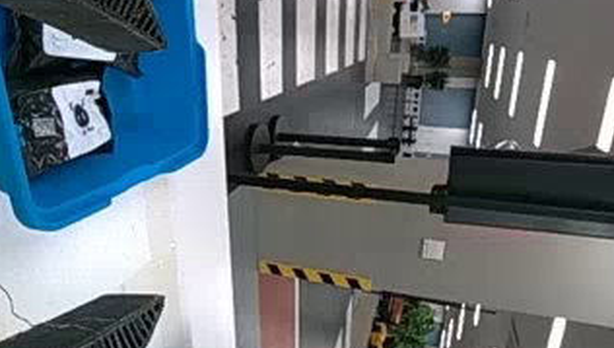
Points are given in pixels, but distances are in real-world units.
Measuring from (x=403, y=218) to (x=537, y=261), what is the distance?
31.42 inches

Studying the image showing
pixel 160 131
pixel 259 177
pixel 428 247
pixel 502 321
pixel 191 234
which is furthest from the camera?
pixel 502 321

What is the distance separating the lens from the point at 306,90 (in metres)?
3.695

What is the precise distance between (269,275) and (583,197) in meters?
2.242

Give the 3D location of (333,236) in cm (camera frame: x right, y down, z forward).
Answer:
(17.1, 40.4, 273.2)

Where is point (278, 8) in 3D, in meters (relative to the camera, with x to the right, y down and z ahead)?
(-0.192, -1.132, 2.874)

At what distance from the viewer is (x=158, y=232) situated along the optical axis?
53.8 cm

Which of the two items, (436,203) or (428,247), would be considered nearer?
(436,203)

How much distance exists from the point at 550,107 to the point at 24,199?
620.0cm

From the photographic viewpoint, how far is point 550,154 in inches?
64.82

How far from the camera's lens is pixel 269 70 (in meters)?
2.836

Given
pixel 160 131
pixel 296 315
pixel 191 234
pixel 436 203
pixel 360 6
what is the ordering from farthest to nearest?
pixel 360 6
pixel 296 315
pixel 436 203
pixel 191 234
pixel 160 131

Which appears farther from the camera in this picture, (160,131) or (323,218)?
(323,218)

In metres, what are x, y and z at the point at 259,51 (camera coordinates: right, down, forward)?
(-0.297, -0.769, 2.641)

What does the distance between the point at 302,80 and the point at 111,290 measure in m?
3.215

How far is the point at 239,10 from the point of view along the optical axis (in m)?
2.335

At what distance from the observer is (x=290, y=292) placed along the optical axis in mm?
3777

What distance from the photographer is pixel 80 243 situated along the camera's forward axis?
419 mm

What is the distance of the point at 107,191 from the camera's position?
0.347 meters

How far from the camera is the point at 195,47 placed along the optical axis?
0.450 metres

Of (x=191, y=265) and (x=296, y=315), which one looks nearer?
(x=191, y=265)

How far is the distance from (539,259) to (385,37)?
5.437m

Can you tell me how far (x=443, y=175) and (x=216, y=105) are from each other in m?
2.366
